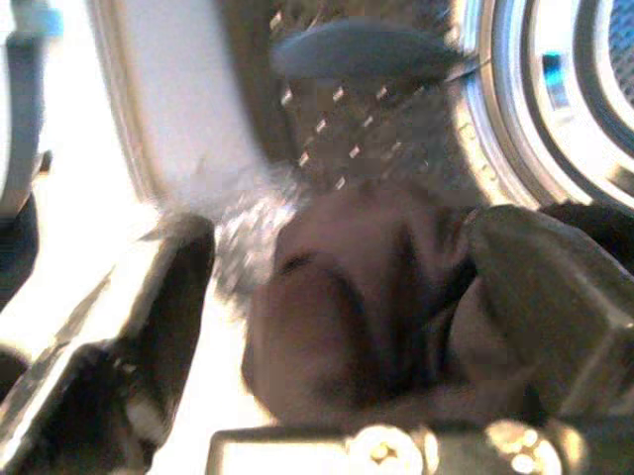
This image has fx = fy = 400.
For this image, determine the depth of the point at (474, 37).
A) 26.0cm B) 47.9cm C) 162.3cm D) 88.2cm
B)
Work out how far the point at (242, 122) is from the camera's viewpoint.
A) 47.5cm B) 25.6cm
B)
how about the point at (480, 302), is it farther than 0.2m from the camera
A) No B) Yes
A)
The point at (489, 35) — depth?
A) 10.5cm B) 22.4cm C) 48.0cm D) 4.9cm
C)
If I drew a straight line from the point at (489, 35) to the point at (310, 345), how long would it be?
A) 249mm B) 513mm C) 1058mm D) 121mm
B)
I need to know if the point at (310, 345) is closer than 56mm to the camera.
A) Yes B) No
B)
